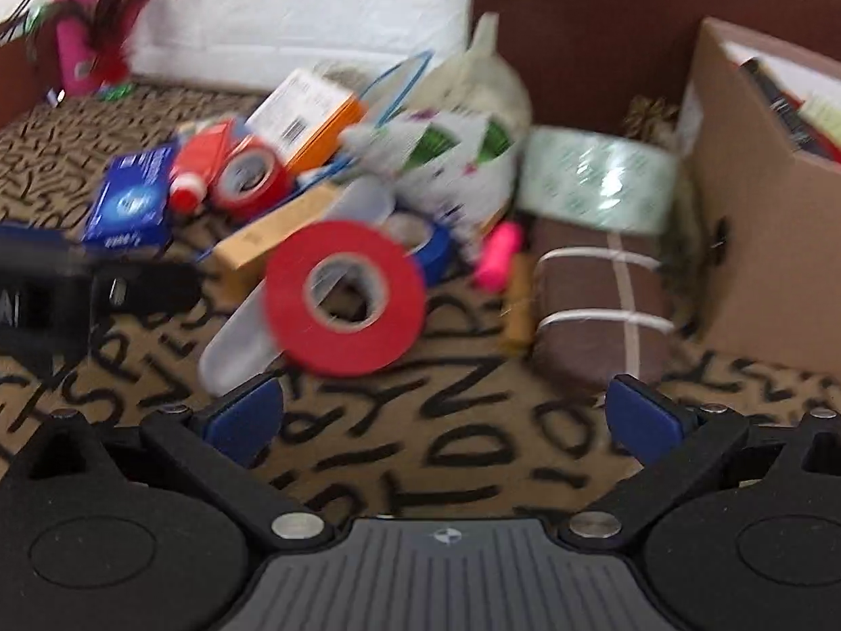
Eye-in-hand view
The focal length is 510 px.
1. Counting sideways only, which of the green patterned tape roll at pixel (597, 180) or the red tape roll at pixel (323, 254) sits farther from the right side of the frame?
The red tape roll.
2. Sharing only one half of the picture, left or right, which half would mostly show the green patterned tape roll at pixel (597, 180)?
Right.
